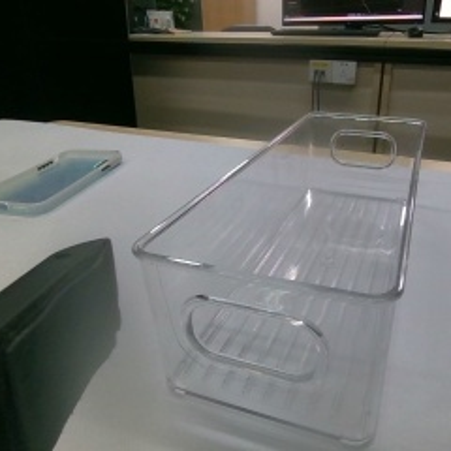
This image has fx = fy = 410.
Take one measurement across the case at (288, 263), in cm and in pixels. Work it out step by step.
True size ≈ 10.0 cm
Edge pixels: (143, 235), (404, 286)
Apparent size = √((404 - 143)² + (286 - 235)²) = 266 px
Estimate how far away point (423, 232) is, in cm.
31.7
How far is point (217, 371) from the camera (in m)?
0.171
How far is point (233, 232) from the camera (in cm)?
23.7
